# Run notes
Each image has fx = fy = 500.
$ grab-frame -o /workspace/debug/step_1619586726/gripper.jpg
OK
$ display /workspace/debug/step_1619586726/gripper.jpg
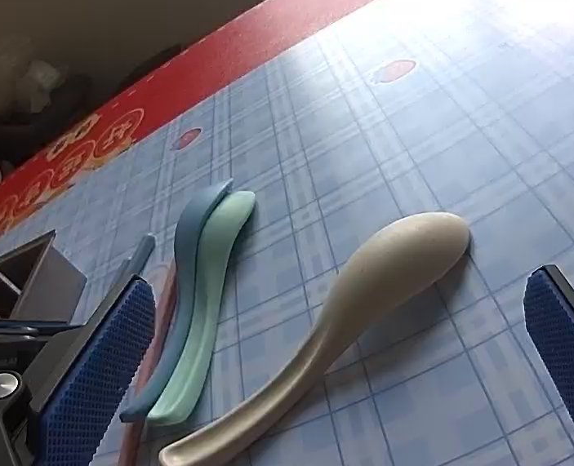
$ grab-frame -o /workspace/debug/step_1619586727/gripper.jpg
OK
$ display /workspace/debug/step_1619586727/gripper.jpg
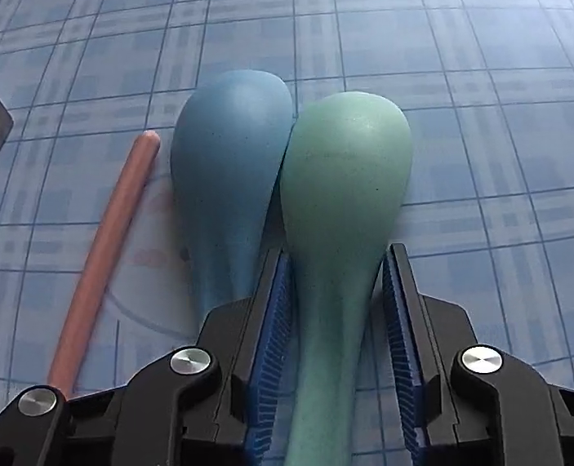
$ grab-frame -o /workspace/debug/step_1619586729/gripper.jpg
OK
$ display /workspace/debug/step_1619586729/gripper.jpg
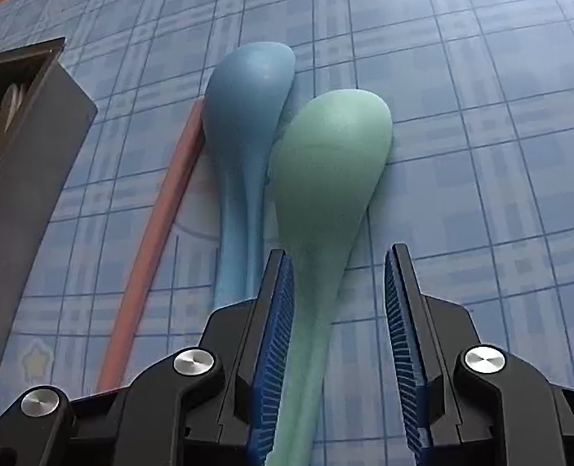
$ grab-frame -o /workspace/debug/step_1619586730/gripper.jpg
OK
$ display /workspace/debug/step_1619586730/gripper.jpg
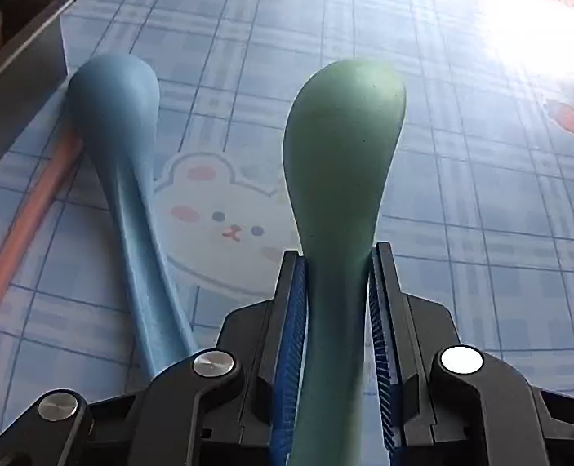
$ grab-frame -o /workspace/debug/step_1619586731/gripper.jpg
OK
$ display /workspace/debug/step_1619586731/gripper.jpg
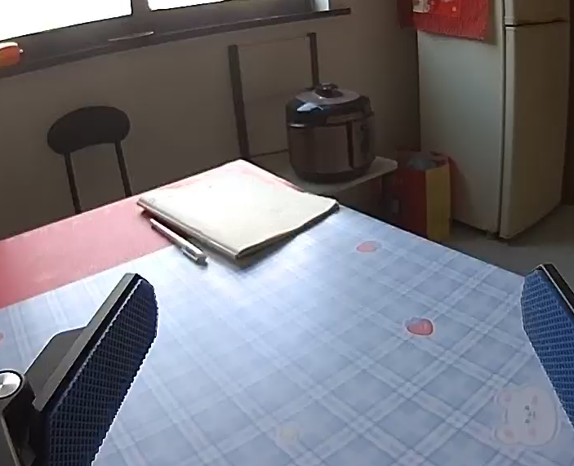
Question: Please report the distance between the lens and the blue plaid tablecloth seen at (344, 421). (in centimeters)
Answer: 36.5

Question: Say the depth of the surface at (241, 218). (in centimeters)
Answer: 67.8

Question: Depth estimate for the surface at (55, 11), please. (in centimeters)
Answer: 135.2

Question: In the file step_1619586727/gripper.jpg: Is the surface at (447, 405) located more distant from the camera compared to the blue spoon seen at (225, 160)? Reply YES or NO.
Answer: NO

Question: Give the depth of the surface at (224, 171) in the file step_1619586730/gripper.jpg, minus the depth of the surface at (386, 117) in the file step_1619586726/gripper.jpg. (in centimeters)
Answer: -8.8

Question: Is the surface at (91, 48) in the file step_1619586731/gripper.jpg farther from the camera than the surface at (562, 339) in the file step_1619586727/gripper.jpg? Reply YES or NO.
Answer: YES

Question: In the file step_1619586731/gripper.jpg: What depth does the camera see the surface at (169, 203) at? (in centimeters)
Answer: 73.5

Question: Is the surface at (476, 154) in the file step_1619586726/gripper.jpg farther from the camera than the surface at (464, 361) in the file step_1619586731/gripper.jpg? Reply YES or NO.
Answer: NO

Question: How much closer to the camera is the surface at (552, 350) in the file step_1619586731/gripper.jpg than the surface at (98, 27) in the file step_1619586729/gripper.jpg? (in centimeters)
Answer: 16.9

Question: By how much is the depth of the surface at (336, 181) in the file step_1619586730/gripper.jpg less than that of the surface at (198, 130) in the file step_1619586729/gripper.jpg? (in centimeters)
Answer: 6.7

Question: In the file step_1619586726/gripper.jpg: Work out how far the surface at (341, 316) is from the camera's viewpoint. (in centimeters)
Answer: 17.8

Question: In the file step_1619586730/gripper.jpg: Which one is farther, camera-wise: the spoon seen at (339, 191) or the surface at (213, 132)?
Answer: surface at (213, 132)

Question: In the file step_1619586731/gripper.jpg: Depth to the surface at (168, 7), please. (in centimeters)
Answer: 155.2

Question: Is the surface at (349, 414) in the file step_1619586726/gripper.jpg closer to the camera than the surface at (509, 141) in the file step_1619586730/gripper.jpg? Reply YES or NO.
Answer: YES

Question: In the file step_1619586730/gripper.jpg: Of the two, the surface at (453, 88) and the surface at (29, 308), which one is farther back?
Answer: surface at (453, 88)

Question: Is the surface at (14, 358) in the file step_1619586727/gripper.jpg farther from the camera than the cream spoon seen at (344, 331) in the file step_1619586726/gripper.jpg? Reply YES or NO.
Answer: NO

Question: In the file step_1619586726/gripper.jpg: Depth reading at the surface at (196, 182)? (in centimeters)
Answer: 34.0

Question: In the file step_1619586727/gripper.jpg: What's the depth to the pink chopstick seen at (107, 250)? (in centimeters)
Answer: 14.1

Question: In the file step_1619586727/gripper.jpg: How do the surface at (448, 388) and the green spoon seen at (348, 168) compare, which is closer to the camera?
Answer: surface at (448, 388)

